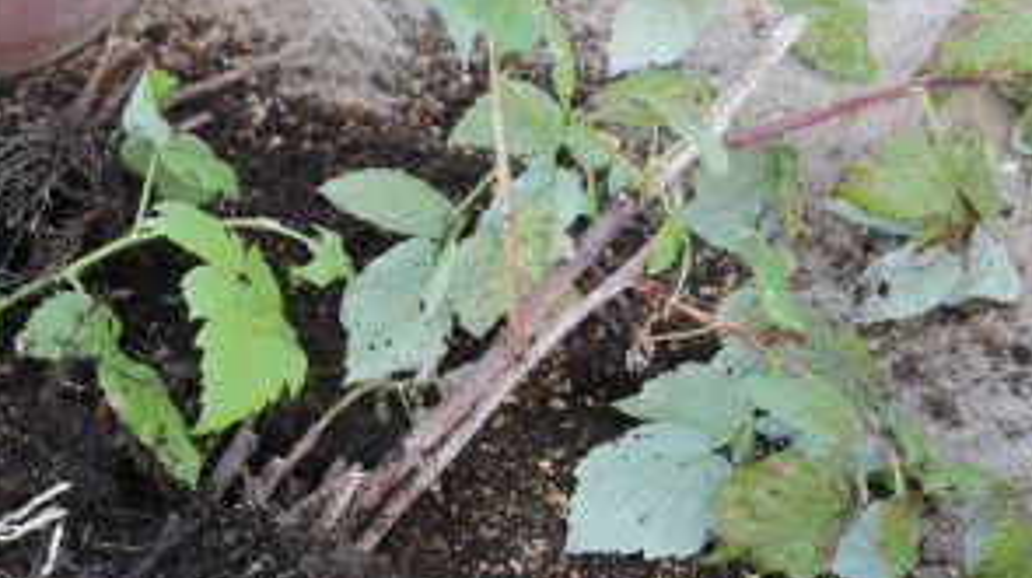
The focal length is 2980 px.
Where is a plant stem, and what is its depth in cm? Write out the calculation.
Position in the image: (540, 303)
Edges: (351, 513), (806, 22)
Span in the image = sqrt((806 - 351)^2 + (513 - 22)^2) = 669 px
Actual span ≈ 27.4 cm
Distance from the camera = focal length * actual span / span in the image = 2980 * 27.4 / 669 = 122.1 cm
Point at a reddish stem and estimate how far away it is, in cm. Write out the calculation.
Position in the image: (855, 106)
Edges: (725, 141), (1002, 78)
Span in the image = sqrt((1002 - 725)^2 + (141 - 78)^2) = 284 px
Actual span ≈ 11.6 cm
Distance from the camera = focal length * actual span / span in the image = 2980 * 11.6 / 284 = 121.7 cm
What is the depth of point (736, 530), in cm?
121.4
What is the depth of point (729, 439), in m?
1.230
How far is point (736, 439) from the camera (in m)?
1.233
